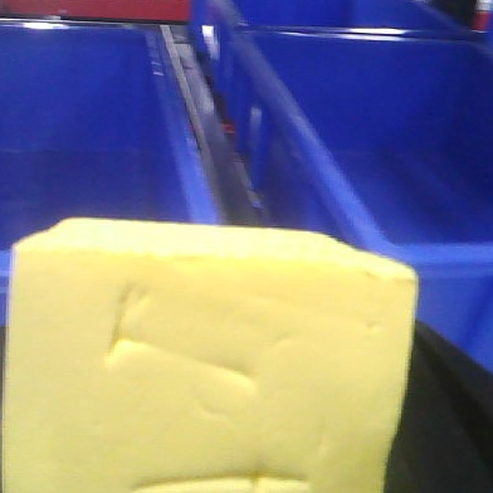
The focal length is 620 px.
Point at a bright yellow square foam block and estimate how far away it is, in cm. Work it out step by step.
Position in the image: (206, 355)
Edge pixels: (5, 365), (407, 387)
Size in the image = sqrt((407 - 5)**2 + (387 - 365)**2) = 403 px
Physical size ~ 5.3 cm
Distance from the camera = focal length * physical size / size in the image = 620 * 5.3 / 403 = 8.2 cm
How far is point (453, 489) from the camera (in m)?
0.075
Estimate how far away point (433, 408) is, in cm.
8.9
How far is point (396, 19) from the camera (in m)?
1.073
